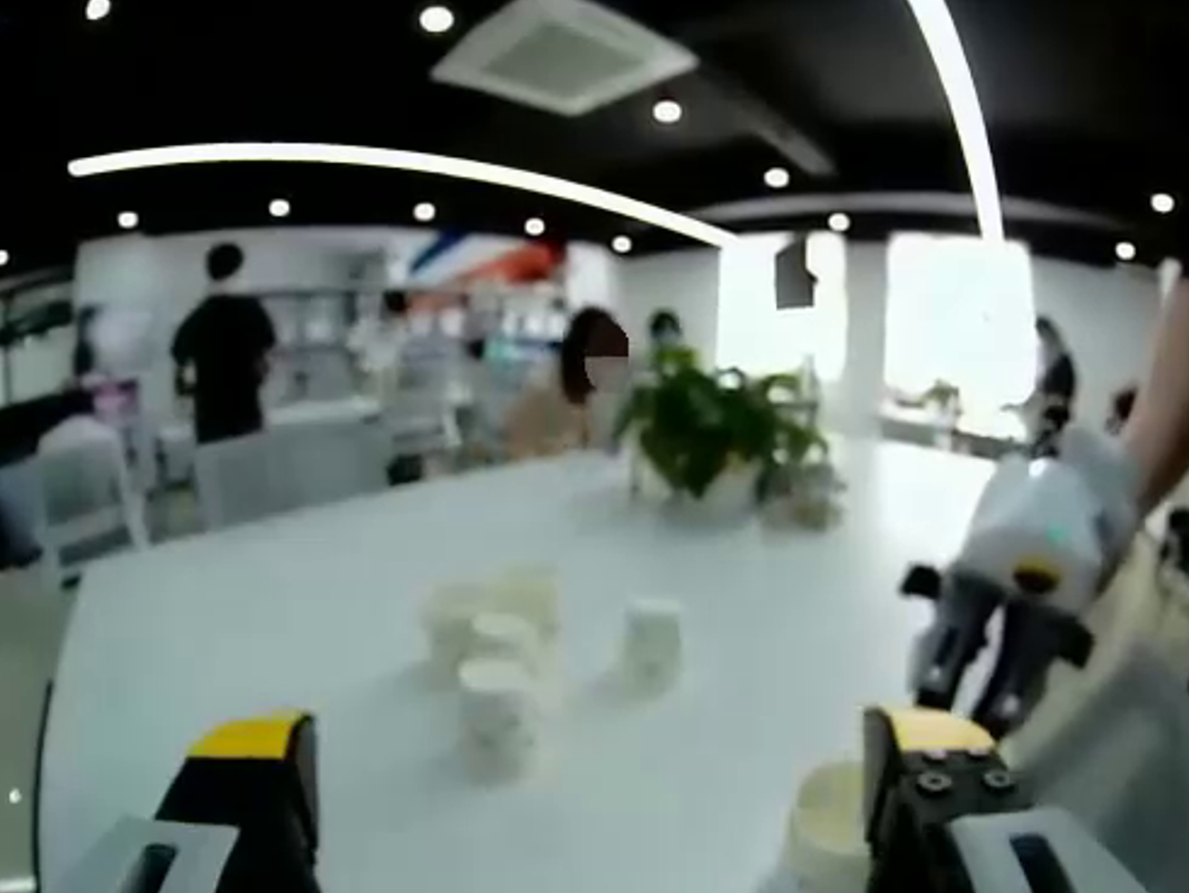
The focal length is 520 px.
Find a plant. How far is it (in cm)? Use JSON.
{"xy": [704, 423], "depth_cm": 81.2}
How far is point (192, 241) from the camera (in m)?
3.336
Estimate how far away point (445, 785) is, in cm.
34.6
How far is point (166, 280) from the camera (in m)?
3.247
